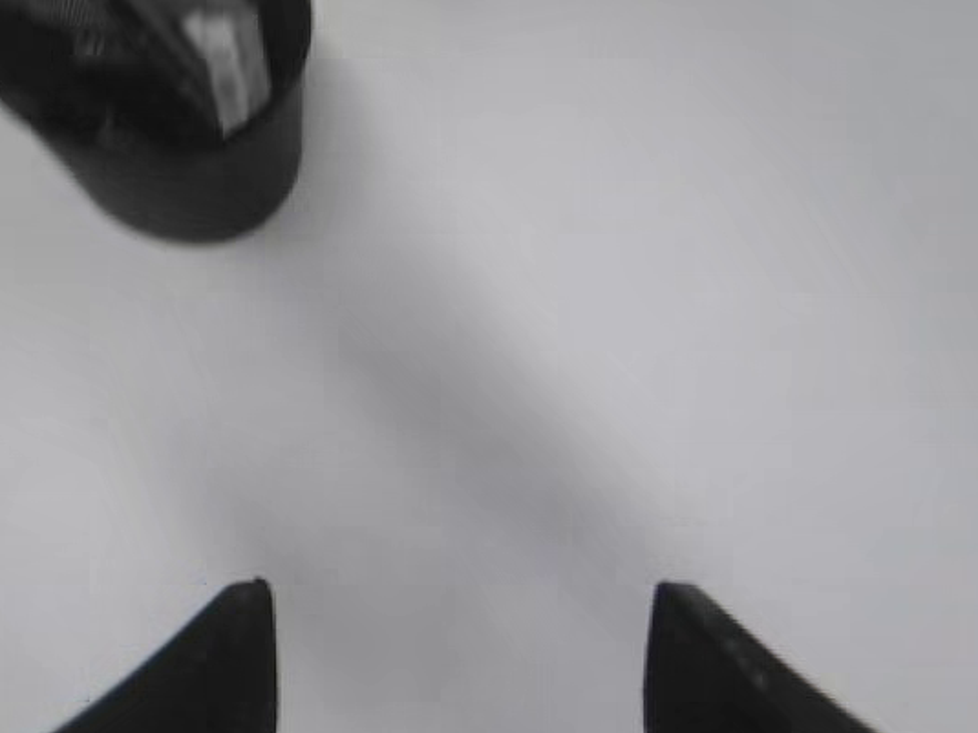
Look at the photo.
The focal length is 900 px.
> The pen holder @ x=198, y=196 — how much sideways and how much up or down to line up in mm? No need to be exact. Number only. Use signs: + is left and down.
(66, -40)
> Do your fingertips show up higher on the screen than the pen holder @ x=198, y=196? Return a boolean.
false
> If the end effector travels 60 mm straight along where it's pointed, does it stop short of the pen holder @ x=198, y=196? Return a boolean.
true
